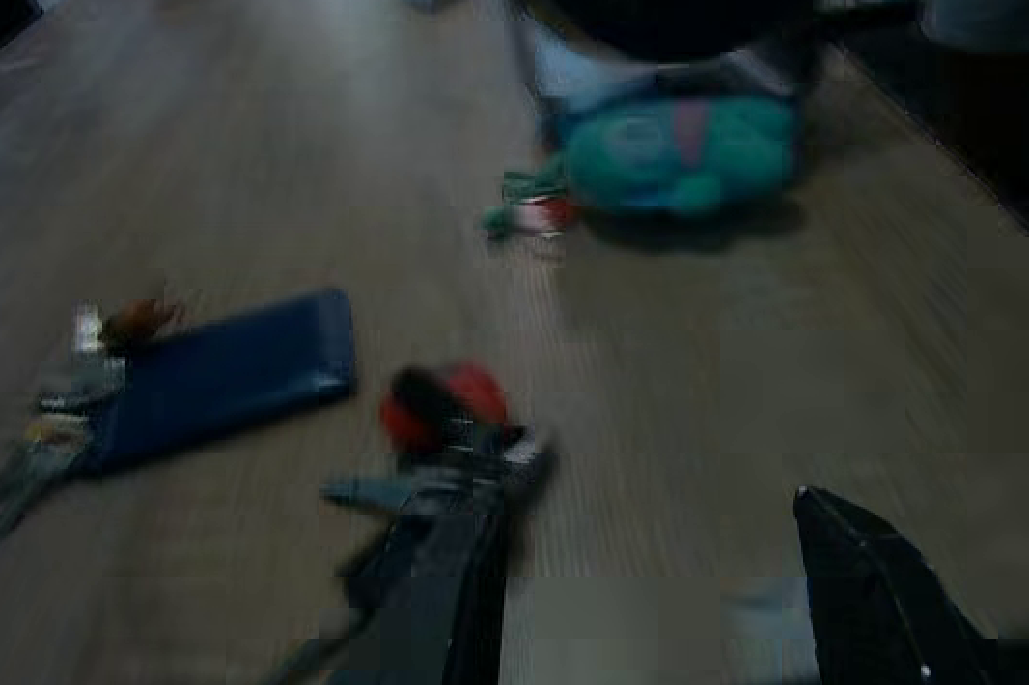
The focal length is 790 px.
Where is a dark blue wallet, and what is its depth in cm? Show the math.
Position in the image: (217, 379)
Edge pixels: (94, 419), (351, 336)
Span in pixels = sqrt((351 - 94)**2 + (419 - 336)**2) = 270 px
Actual span ~ 10.2 cm
Depth = focal length * actual span / span in pixels = 790 * 10.2 / 270 = 29.8 cm
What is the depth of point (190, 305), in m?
0.36
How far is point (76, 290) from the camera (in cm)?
39.2
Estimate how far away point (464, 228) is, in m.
0.37
